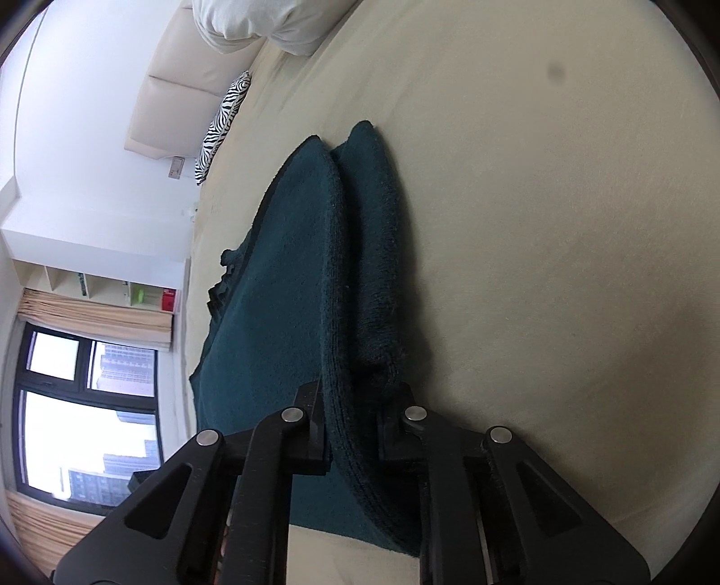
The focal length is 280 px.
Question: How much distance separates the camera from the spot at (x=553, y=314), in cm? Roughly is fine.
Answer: The spot at (x=553, y=314) sits about 7 cm away.

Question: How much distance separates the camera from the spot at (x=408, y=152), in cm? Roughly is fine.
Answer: The spot at (x=408, y=152) sits about 12 cm away.

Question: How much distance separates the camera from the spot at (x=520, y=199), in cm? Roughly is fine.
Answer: The spot at (x=520, y=199) sits about 8 cm away.

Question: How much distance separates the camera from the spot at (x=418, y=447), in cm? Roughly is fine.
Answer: The spot at (x=418, y=447) sits about 7 cm away.

